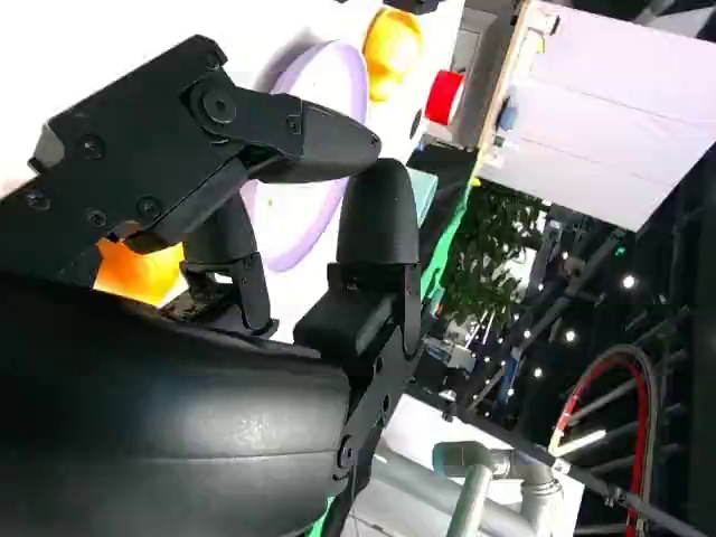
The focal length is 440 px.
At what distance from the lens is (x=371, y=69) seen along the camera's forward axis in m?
0.442

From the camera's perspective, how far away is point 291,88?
284 mm

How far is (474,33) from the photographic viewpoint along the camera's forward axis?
206.4 centimetres

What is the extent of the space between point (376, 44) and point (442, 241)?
2.555 feet

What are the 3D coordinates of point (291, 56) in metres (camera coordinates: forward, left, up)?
(0.313, 0.048, 0.155)

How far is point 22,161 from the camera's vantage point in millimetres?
169

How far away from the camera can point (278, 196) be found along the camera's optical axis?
37.2cm

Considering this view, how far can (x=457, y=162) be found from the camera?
1182 millimetres

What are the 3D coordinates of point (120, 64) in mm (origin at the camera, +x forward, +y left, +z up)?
(188, 103, 90)

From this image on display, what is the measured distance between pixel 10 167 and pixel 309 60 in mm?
189

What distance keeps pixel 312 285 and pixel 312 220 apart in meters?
0.150

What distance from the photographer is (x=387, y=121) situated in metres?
0.619

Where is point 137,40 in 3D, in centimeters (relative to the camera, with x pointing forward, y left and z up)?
(19.3, 9.8, 10.3)

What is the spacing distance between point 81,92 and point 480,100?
225.2 cm

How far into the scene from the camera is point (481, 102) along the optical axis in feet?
7.115

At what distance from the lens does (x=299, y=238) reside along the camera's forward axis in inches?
16.53

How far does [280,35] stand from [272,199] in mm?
125

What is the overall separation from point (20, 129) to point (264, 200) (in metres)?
0.198
